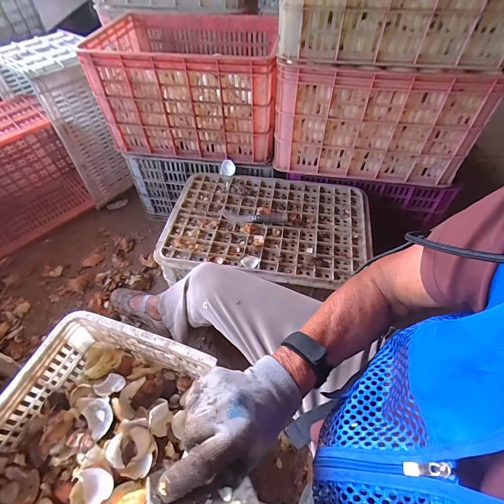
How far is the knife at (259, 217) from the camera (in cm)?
80.3
